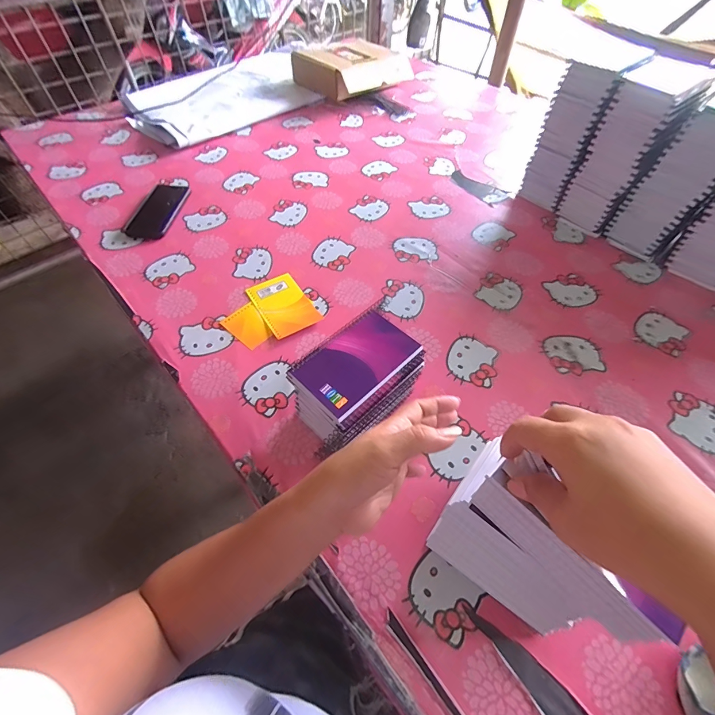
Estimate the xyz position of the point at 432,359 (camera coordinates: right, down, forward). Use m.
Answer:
(0.111, 0.003, 0.532)

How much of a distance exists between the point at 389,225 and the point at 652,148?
17.20 inches

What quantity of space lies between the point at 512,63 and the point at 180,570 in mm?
2030

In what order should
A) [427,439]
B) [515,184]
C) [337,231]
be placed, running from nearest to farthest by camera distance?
[427,439]
[337,231]
[515,184]

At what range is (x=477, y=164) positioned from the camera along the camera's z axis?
0.859 m

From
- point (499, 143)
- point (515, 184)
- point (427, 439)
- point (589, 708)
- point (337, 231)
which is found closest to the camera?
point (427, 439)

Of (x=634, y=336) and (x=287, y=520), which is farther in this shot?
(x=634, y=336)

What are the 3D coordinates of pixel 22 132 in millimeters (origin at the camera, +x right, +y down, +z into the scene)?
(-898, -603, 960)

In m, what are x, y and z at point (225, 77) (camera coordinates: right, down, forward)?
(-0.387, -0.816, 1.046)

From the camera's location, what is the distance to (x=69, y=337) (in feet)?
4.516

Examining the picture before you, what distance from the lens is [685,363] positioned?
21.09 inches

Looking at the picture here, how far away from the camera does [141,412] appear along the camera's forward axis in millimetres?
1399

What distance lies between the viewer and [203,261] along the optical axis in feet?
2.147

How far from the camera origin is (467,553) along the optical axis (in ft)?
1.231

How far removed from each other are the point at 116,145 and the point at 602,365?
45.76 inches

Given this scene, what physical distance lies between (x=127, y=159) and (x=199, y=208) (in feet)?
0.948

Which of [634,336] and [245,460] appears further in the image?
[634,336]

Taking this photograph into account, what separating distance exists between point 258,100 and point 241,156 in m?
0.282

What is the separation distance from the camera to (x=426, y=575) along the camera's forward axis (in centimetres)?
37.6

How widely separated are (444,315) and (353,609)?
16.48 inches

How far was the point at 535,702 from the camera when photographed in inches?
12.61

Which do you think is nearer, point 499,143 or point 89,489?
point 499,143

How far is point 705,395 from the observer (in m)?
0.507
